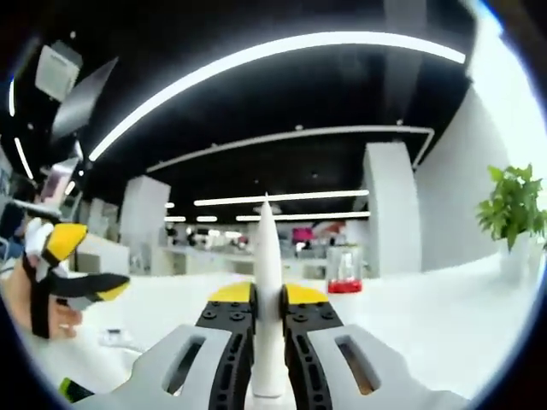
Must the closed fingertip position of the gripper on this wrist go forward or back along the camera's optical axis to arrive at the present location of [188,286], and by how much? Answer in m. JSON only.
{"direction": "forward", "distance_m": 0.474}

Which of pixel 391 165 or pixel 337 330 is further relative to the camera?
pixel 391 165

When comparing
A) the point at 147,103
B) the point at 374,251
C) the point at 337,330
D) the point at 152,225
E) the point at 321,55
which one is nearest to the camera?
the point at 337,330

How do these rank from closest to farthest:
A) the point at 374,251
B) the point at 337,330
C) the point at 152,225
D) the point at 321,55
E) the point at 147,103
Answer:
the point at 337,330, the point at 321,55, the point at 147,103, the point at 374,251, the point at 152,225

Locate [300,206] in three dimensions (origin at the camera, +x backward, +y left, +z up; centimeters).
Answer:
(-508.6, -83.1, -2.9)

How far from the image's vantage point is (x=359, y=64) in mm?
1373

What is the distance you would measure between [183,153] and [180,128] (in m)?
0.758

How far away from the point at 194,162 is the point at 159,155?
85.7 centimetres

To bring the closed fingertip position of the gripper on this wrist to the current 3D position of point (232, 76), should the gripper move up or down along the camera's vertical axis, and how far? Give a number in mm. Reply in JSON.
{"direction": "up", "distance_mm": 1636}

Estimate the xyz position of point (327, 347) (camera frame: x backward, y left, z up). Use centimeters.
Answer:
(-4.7, -2.0, -5.0)

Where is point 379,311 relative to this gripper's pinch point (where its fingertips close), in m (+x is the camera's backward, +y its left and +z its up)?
(-0.220, -0.268, -0.219)

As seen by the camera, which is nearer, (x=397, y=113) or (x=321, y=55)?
(x=321, y=55)

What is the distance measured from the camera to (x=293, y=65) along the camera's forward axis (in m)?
1.579

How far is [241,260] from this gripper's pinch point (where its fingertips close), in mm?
2755

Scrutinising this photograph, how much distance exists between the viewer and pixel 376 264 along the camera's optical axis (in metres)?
2.210

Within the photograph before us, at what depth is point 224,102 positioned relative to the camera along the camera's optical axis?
2200 millimetres

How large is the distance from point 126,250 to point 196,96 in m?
2.177

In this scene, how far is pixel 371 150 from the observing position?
2608 mm

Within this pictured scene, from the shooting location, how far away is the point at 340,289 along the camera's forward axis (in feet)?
0.504

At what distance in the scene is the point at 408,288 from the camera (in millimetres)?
506

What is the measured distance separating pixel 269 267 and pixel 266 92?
95.28 inches

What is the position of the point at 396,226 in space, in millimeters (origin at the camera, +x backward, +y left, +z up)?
(-2175, -1820, -313)

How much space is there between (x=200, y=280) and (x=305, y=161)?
3018 mm

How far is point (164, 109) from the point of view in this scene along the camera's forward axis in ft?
7.248

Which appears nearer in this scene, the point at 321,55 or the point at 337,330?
the point at 337,330

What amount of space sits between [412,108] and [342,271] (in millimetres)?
2810

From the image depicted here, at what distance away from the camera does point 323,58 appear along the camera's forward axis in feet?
4.657
